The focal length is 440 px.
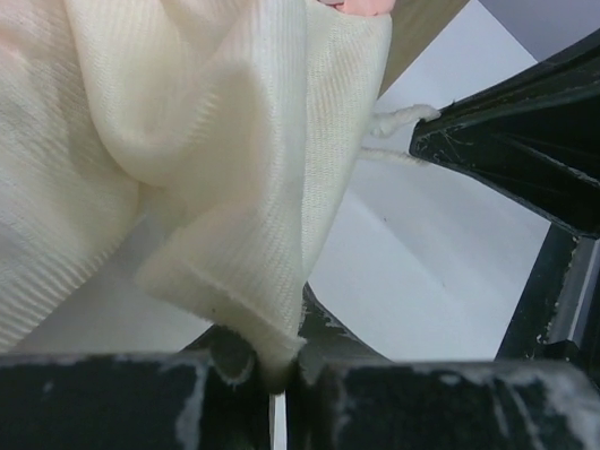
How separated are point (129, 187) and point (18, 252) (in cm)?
2.2

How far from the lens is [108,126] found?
7.2cm

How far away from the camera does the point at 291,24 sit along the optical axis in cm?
8.8

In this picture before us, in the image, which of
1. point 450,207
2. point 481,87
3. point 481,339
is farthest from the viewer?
point 481,87

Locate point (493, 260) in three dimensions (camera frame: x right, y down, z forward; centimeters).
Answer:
(13.4, 2.5, 31.0)

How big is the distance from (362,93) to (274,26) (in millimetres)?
35

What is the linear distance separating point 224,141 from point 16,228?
36mm

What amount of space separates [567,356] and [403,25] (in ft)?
0.804

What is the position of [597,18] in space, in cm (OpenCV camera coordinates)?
(34.7, -24.2, 51.6)

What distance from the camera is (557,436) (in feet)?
0.101

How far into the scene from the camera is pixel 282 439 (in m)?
0.110

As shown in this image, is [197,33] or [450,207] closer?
[197,33]

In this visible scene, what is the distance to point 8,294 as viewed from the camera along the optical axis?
61 mm

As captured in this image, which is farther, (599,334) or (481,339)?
(599,334)

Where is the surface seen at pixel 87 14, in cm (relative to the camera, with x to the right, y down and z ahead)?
(-3.6, -3.5, 7.2)

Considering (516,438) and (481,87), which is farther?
(481,87)

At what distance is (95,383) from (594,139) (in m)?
0.171

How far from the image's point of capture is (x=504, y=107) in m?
0.160

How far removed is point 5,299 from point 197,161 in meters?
0.037

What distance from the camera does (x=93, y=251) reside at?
0.072 metres

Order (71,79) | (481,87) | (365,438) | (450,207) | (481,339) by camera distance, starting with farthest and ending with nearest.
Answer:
(481,87) > (450,207) > (481,339) > (71,79) > (365,438)

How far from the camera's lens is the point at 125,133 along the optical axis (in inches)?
2.92

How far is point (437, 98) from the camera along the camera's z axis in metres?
0.367
